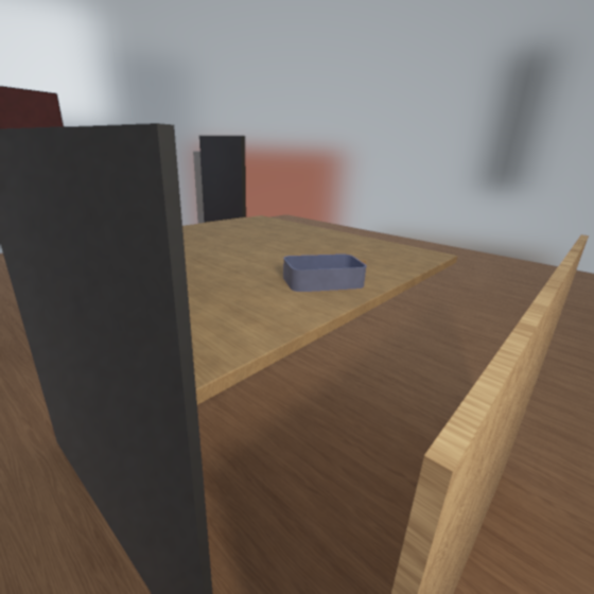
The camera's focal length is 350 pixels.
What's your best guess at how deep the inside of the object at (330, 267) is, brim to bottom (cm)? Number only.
5.6

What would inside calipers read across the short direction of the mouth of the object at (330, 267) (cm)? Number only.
12.9

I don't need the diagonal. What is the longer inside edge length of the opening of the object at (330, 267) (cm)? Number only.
20.5

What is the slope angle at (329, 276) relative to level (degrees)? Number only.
90

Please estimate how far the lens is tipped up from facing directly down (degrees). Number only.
68

